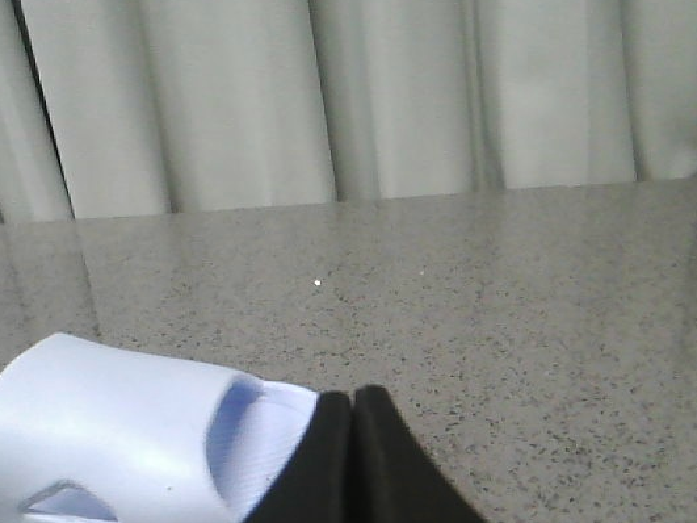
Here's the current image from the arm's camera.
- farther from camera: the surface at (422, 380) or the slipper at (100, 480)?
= surface at (422, 380)
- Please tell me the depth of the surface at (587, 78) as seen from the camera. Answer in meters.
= 0.596
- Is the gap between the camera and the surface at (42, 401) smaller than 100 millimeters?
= No
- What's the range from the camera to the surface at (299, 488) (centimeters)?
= 8.1
